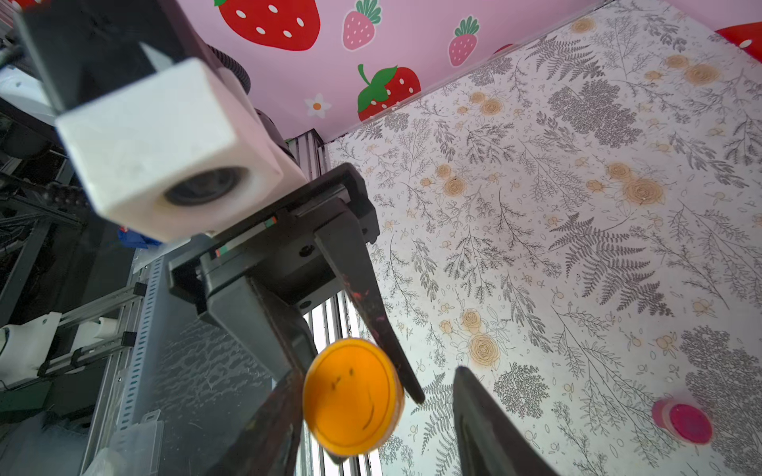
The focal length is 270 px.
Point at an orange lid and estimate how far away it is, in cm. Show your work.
Position in the image: (353, 389)
Edge pixels: (306, 421), (396, 373)
Span in the image = √((396 - 306)² + (421 - 373)²) = 102 px
Real span ≈ 3.1 cm
Depth = focal length × real span / span in the image = 270 × 3.1 / 102 = 8.2 cm
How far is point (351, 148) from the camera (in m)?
0.626
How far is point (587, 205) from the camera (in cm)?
40.3
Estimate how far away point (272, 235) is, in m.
0.122
